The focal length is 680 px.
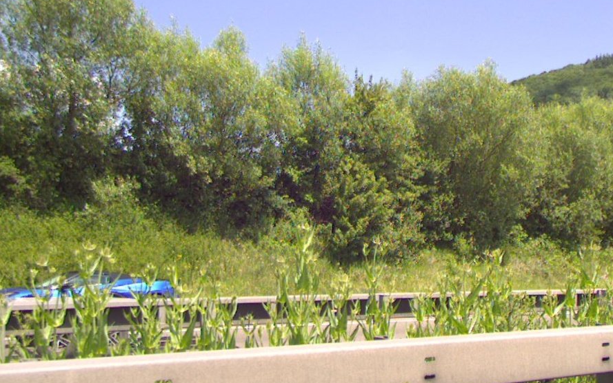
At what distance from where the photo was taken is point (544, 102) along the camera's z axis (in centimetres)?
4484

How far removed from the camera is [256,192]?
30348 mm

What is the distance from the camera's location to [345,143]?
32599mm

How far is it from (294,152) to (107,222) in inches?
374

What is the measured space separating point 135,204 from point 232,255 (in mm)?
4517

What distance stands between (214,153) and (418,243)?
10738 millimetres

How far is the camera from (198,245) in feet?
85.4

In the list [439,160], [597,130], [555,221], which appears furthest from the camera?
[597,130]

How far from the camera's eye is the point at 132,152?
27589mm

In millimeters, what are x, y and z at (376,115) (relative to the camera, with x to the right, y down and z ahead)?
(3069, -3204, 30410)

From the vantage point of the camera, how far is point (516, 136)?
3364 cm

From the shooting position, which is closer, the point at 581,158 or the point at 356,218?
the point at 356,218

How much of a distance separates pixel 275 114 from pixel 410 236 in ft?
29.2

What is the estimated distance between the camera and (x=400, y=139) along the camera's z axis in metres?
30.6

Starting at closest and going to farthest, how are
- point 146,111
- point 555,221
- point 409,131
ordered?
point 146,111
point 409,131
point 555,221

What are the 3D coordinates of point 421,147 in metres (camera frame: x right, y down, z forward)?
(5.68, -2.08, 34.00)

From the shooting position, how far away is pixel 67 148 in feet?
89.8

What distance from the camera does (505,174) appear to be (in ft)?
107

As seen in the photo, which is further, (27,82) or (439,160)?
(439,160)

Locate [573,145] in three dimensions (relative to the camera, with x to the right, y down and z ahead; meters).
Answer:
(15.98, -2.61, 41.44)

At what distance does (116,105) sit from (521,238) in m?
21.9

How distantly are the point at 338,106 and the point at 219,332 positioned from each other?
2801 cm

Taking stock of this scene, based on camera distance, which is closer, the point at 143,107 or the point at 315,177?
the point at 143,107
